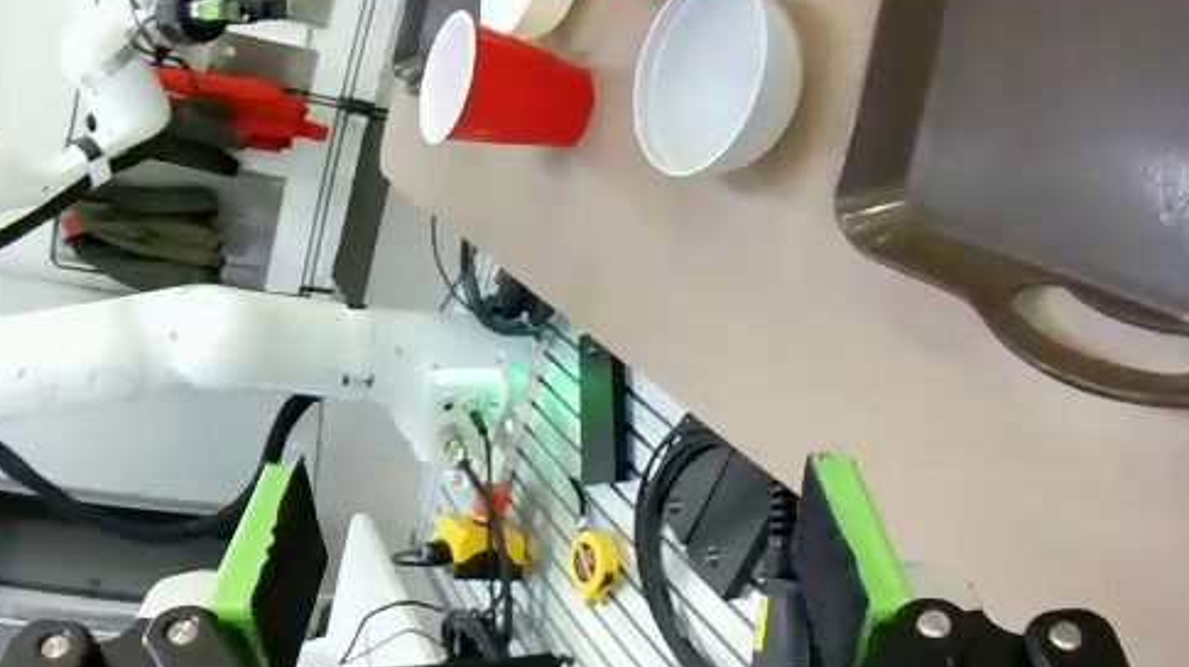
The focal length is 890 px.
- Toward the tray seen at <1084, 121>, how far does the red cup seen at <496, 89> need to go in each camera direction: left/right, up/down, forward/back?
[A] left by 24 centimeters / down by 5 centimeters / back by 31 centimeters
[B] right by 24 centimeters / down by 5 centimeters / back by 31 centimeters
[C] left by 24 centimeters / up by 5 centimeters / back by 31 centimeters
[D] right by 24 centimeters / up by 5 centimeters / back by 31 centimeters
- [B] right by 24 centimeters / down by 5 centimeters / back by 31 centimeters
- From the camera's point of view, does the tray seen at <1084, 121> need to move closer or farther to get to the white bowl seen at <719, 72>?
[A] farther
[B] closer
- [A] farther
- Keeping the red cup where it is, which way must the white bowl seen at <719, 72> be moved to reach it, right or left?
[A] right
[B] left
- [B] left
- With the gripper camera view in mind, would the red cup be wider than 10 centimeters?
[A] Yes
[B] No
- [B] No
